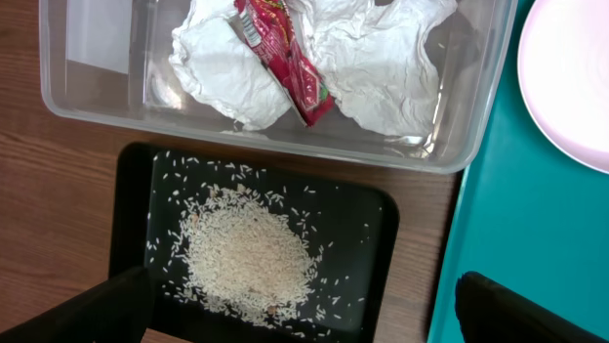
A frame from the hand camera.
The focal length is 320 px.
(1) depth of the point at <255, 110>
(Unit: centimetres) Reply in plain English.
Solution: Roughly 28.9 cm from the viewpoint.
(2) Going by depth from the camera, is the point at <500, 303> the nearer one relative to the point at <157, 207>? True or false?
Solution: True.
(3) How far is the point at <335, 122> from me, looking through this camera in centimetres? Reply in plain English.
Solution: 29.2 cm or so.
(4) If I'm looking through this camera, how far away is the point at <439, 215> in centimetres? Reply in plain English.
Solution: Looks like 28.8 cm.
(5) does the point at <341, 221> sit further than 17 cm away from the lens
True or false?
Solution: True.
(6) What's the depth to the point at <253, 321> in centimetres? Reply in plain English.
Solution: Somewhere near 33.7 cm.
(7) If I drew a straight line from the point at <253, 321> to the point at <255, 110>, how long would it be in centimetres? Reply in plain English.
Solution: 22.1 cm or so.
